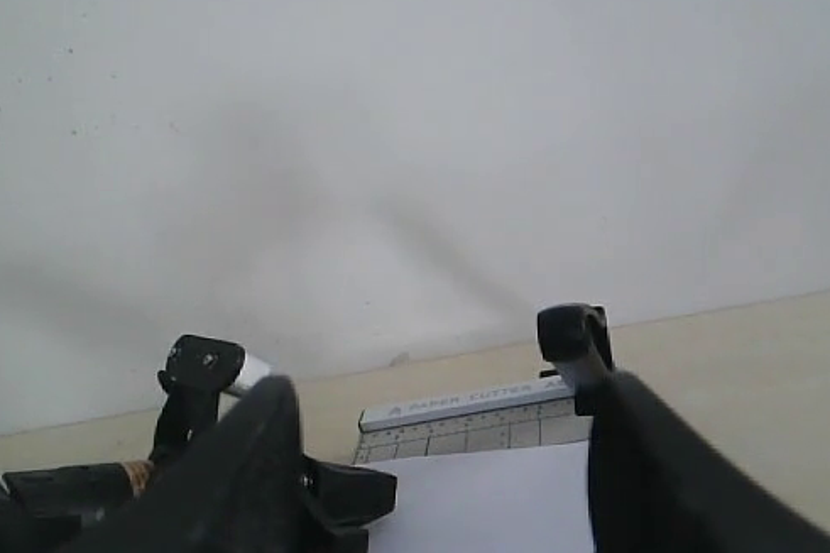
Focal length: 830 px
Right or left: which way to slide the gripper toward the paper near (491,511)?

Right, that's it.

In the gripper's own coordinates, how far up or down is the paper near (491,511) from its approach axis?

It's 269 millimeters down in the gripper's frame.

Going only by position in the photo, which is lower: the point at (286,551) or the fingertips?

In the photo, the point at (286,551) appears lower than the fingertips.

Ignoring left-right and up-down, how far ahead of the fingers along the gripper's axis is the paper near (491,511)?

The paper near (491,511) is 300 millimeters ahead.

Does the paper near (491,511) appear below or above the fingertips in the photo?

The paper near (491,511) appears below the fingertips in the photo.

